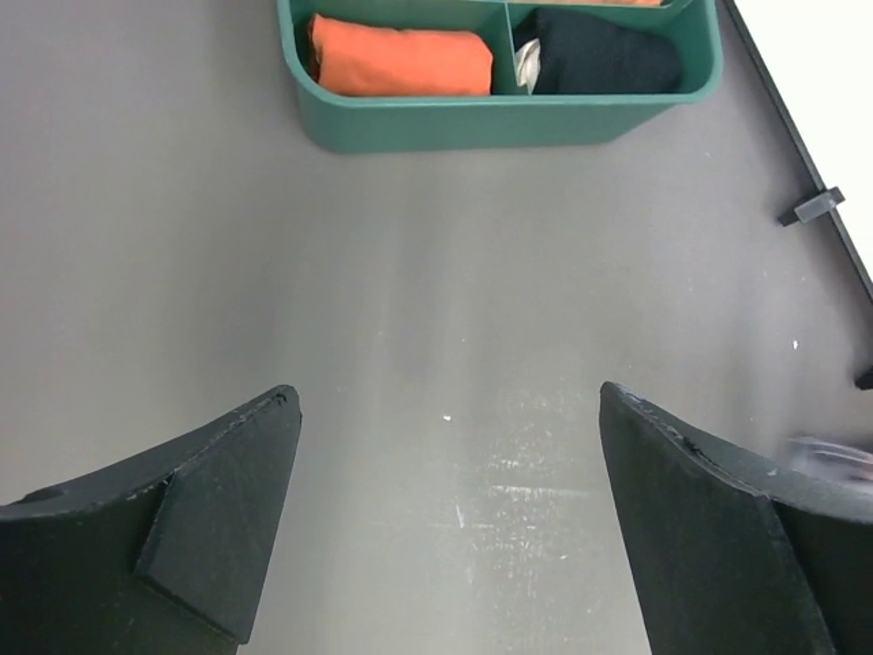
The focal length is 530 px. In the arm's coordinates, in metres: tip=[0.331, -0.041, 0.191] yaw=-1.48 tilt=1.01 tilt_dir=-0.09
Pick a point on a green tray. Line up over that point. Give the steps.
Green tray: at (508, 119)
Where the gripper would land: (369, 394)
Error right in the picture ≈ 0.066 m
Error up in the picture ≈ 0.149 m
Picture right, in the arm's axes = (cos(yaw), sin(yaw)) = (cos(-1.48), sin(-1.48)) = (0.091, -0.996)
Picture up, in the arm's axes = (-sin(yaw), cos(yaw)) = (0.996, 0.091)
Move = error right × picture right + error up × picture up = 0.066 × (0.091, -0.996) + 0.149 × (0.996, 0.091) = (0.154, -0.052) m
New position = tip + move = (0.331, -0.041) + (0.154, -0.052) = (0.485, -0.093) m
Distance to move = √(0.154² + (-0.052)²) = 0.163 m
Lined up already (within 0.02 m)? 0.163 ≥ 0.02, so no
